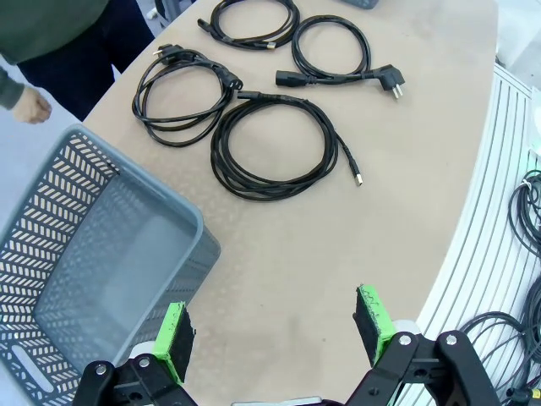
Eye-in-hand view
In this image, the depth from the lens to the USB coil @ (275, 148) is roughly 412mm.
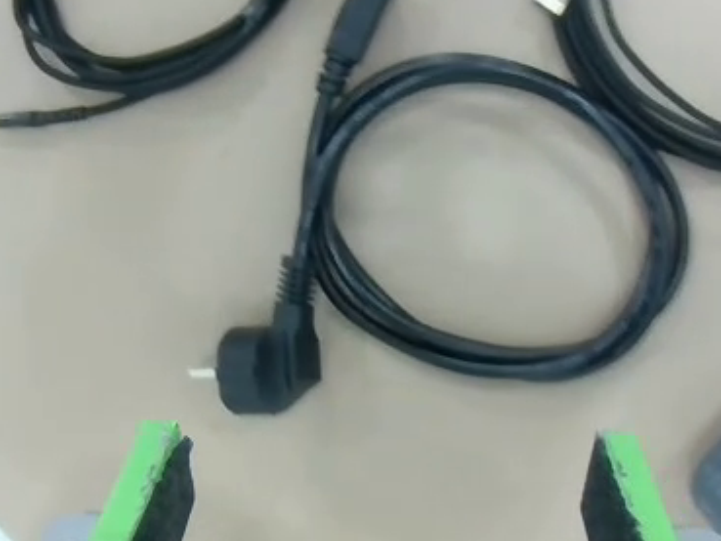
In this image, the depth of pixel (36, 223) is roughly 312mm.
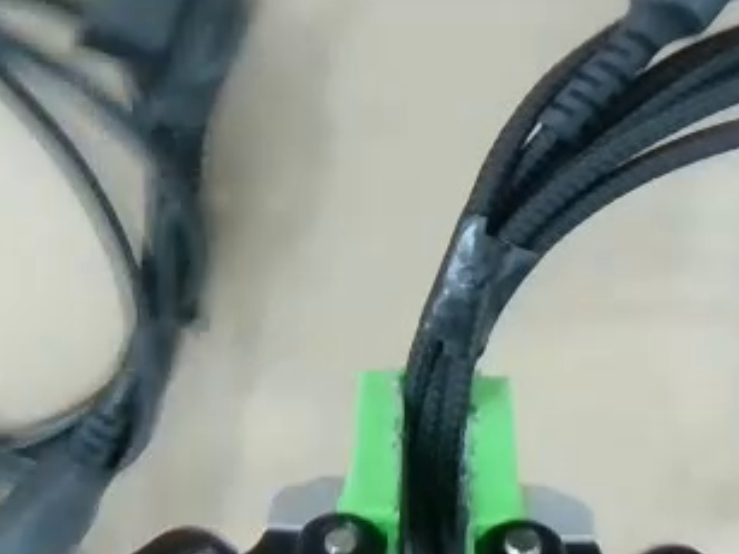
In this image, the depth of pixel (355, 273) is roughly 219mm.
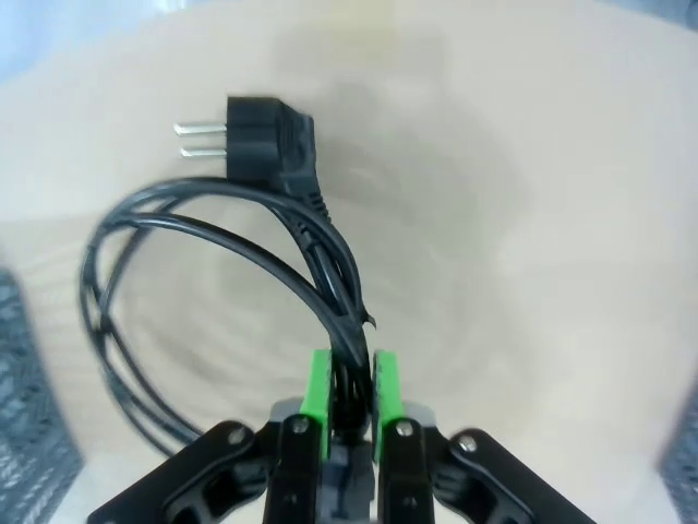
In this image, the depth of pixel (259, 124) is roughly 131mm.
